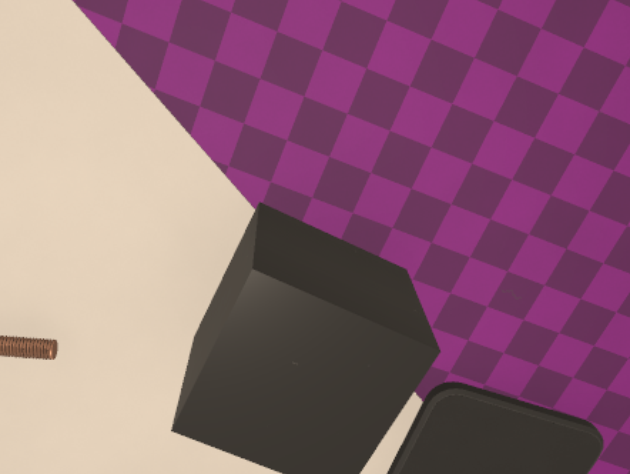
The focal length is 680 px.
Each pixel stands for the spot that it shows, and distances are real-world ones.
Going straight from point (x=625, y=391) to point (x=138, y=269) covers 20 cm.
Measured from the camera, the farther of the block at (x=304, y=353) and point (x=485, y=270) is point (x=485, y=270).
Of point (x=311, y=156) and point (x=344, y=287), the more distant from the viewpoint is point (x=311, y=156).
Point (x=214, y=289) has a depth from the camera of 25 cm.
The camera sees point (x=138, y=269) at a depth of 25 cm.
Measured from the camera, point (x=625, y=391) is 28 cm away.
